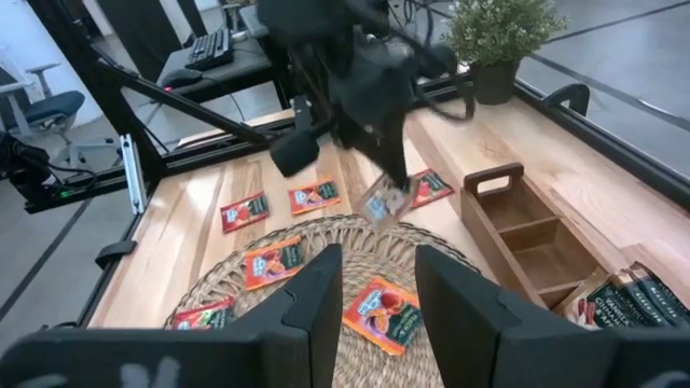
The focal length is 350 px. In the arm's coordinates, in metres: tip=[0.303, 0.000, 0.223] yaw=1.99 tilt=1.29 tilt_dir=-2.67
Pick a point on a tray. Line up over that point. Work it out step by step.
Tray: pixel (528, 231)
Going straight down, the gripper lands: below the image
Gap right in the image ≈ 0.143 m
Gap up in the image ≈ 0.187 m
Image right, in the arm's axes = (cos(yaw), sin(yaw)) = (cos(1.99), sin(1.99)) = (-0.407, 0.913)
Image up, in the arm's axes = (-sin(yaw), cos(yaw)) = (-0.913, -0.407)
Move = gap right × image right + gap up × image up = 0.143 × (-0.407, 0.913) + 0.187 × (-0.913, -0.407) = (-0.229, 0.054) m
Goal = tip + move = (0.303, 0.000) + (-0.229, 0.054) = (0.074, 0.054) m
Length of the move = √((-0.229)² + 0.054²) = 0.235 m
Lined up to begin with (within 0.02 m)? 0.235 ≥ 0.02, so no
